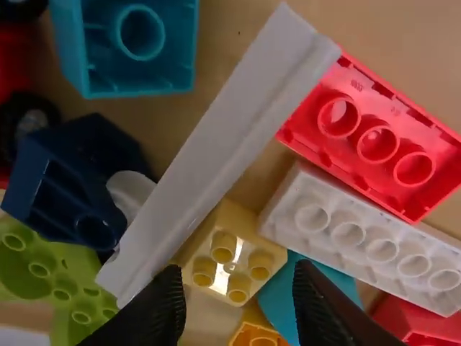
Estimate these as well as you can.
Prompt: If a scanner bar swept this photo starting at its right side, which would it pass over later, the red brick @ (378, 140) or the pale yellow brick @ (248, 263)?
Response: the pale yellow brick

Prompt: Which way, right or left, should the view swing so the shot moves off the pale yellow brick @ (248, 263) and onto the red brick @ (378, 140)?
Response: right

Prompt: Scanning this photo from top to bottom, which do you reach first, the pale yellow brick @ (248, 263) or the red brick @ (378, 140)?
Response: the red brick

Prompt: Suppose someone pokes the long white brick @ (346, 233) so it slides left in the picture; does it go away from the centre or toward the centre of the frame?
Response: toward the centre

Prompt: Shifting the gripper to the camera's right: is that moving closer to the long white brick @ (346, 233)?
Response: yes

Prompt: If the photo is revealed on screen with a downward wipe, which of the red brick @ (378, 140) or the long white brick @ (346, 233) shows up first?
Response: the red brick

